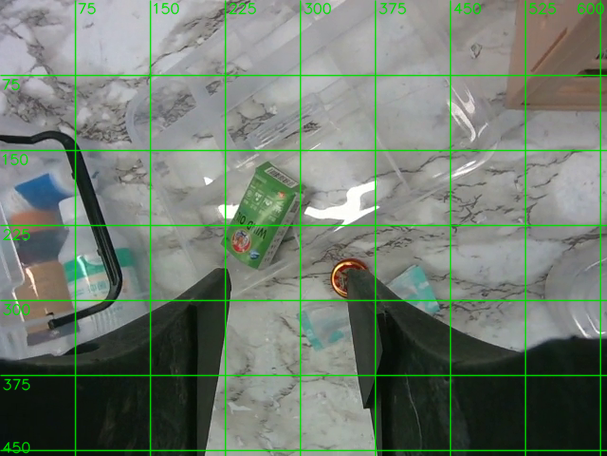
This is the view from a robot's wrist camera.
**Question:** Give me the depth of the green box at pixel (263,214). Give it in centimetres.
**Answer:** Around 23.6 centimeters.

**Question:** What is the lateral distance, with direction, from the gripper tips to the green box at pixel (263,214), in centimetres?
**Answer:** About 1.8 centimeters to the left.

